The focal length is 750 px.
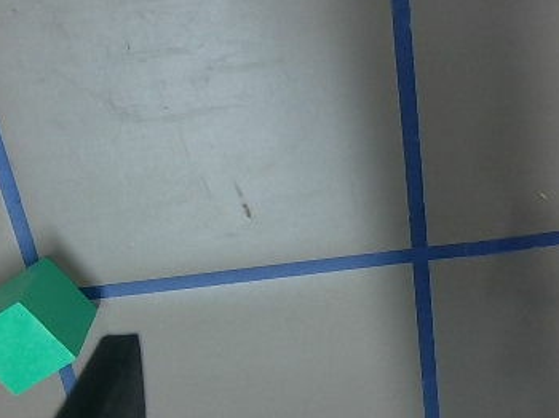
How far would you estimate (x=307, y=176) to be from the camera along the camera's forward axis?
442 millimetres

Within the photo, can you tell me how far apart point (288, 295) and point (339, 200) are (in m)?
0.075

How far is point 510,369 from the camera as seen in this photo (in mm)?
501

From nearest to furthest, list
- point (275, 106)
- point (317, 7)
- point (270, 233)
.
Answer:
point (317, 7) < point (275, 106) < point (270, 233)

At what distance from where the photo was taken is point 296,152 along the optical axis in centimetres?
43.5

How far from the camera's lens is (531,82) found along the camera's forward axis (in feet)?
1.349

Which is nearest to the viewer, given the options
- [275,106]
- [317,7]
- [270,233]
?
[317,7]

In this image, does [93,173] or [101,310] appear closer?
[93,173]

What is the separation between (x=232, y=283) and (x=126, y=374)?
0.343m

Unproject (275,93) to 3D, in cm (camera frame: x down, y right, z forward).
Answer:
(-6.5, -0.2, 42.0)

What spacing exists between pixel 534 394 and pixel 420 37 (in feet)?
0.867

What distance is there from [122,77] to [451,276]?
234mm

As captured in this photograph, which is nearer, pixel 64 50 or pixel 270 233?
pixel 64 50

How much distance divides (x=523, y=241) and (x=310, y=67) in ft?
0.564

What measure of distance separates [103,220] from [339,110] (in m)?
0.159

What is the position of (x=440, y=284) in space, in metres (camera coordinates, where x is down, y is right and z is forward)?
(0.048, 0.102, 0.473)

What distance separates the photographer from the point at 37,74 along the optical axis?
1.375 ft

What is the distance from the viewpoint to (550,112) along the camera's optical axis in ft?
1.374

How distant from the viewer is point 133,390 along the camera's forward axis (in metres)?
0.141

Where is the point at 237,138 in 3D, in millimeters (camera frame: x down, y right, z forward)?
(-41, -24, 433)

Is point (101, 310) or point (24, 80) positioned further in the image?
point (101, 310)

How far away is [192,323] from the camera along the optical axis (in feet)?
1.613

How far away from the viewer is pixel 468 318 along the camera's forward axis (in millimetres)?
484
